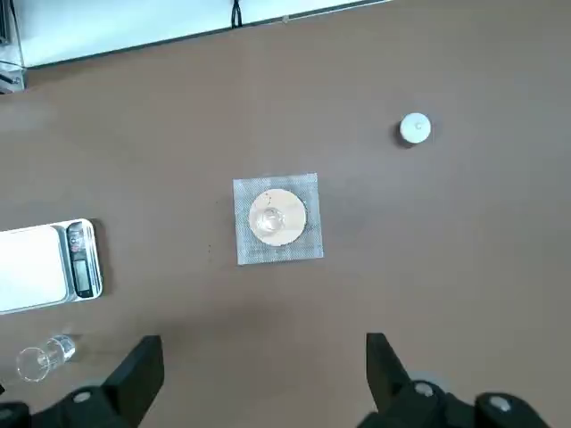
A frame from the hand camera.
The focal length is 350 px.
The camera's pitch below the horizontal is 87 degrees.
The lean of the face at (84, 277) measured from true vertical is 89 degrees.
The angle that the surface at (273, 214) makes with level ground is 8 degrees.
